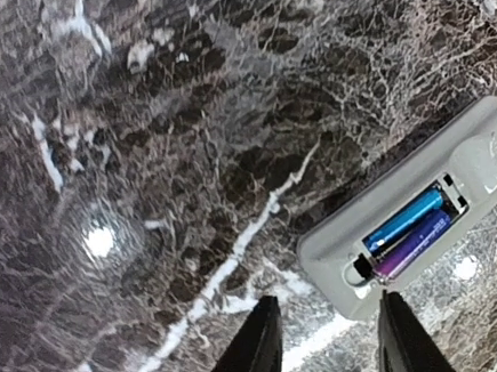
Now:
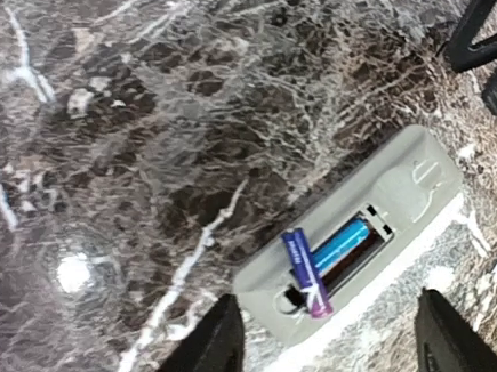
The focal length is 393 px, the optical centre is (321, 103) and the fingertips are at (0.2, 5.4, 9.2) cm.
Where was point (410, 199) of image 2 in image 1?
[486, 171]
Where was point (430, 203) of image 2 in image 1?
out of view
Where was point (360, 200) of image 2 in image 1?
[437, 169]
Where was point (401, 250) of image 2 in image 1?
[473, 224]
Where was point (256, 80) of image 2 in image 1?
[332, 40]
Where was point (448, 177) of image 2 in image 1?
out of view
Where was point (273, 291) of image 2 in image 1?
[343, 261]
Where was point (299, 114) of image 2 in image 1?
[376, 78]
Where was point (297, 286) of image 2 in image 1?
[368, 257]
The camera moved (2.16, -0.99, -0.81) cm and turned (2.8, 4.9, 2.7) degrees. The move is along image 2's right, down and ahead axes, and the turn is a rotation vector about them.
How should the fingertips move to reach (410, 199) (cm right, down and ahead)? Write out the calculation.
Same point in image 1: (486, 171)
Lens distortion: too large to triangulate
Depth ~ 19.1 cm
Right of the camera ~ 4.5 cm
Down from the camera ~ 4.9 cm
From the fingertips = (right, down, depth) - fingertips = (4.5, 4.9, 19.1) - (0.2, 5.4, 9.2) = (4.3, -0.5, 9.9) cm
Between the fingers? no
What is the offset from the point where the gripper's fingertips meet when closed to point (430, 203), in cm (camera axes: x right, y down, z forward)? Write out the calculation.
Same point in image 1: out of view, so can't triangulate
Depth ~ 19.3 cm
Right of the camera ~ 5.6 cm
Down from the camera ~ 5.2 cm
From the fingertips = (right, down, depth) - fingertips = (5.6, 5.2, 19.3) - (0.2, 5.4, 9.2) = (5.4, -0.2, 10.1) cm
Between the fingers? no
